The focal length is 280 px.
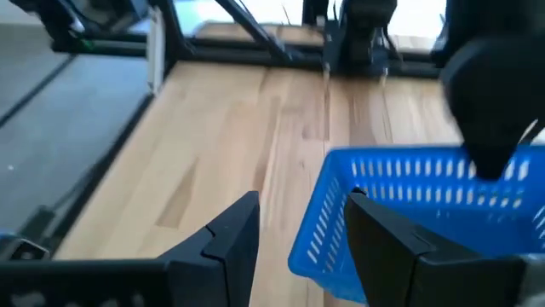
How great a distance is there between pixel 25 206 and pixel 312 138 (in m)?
0.42

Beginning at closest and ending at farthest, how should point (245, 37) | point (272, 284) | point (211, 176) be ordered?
point (272, 284) → point (211, 176) → point (245, 37)

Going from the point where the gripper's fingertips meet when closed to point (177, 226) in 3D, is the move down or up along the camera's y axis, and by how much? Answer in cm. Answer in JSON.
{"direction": "down", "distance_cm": 6.9}

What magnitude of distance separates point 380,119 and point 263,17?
16.49 inches

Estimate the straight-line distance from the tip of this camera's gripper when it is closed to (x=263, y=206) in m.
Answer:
0.26

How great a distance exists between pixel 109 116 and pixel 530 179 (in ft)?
1.89

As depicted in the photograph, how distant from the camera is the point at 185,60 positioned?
1.894 ft

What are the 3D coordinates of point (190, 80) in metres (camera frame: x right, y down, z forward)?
(-0.170, -0.144, 0.537)

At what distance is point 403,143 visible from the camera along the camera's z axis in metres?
0.43

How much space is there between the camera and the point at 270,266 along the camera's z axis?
1.020 ft

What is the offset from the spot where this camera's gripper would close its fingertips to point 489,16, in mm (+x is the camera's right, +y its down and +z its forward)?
(124, -106, 65)

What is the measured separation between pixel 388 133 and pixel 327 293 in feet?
0.88

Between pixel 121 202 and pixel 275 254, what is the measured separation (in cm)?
21.5

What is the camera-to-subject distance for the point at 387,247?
0.07m

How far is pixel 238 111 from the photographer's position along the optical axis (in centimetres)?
48.2

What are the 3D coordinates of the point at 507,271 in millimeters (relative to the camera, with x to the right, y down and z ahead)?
(33, 17, 40)

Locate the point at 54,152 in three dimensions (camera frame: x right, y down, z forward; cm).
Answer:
(-36.4, -0.5, 44.6)

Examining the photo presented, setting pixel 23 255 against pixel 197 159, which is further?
pixel 197 159

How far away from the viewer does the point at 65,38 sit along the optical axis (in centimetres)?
57.2

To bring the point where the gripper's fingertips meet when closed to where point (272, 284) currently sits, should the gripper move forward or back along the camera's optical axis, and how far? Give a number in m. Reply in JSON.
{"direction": "forward", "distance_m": 0.190}

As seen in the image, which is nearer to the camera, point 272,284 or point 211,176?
point 272,284

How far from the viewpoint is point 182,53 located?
0.56 metres

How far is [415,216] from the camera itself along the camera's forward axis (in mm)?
258

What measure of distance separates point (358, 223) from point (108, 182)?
39.7 centimetres

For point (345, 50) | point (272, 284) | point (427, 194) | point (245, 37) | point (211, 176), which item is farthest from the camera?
point (245, 37)

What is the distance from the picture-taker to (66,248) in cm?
32.3

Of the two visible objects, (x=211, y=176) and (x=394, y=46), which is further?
(x=394, y=46)
